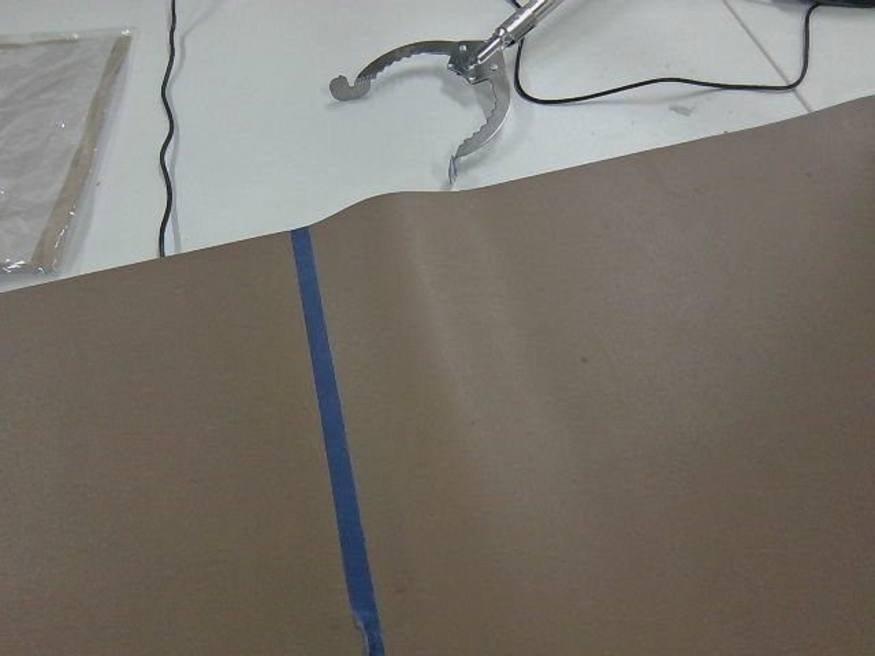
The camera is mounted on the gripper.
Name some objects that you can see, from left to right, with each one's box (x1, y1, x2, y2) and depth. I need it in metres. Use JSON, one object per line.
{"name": "clear plastic bag", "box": [0, 30, 131, 273], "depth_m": 0.563}
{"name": "brown paper sheet", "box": [0, 98, 875, 655], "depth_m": 0.288}
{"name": "blue tape strip", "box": [291, 228, 384, 656], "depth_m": 0.262}
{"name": "metal oil filter pliers", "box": [329, 0, 562, 183], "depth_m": 0.532}

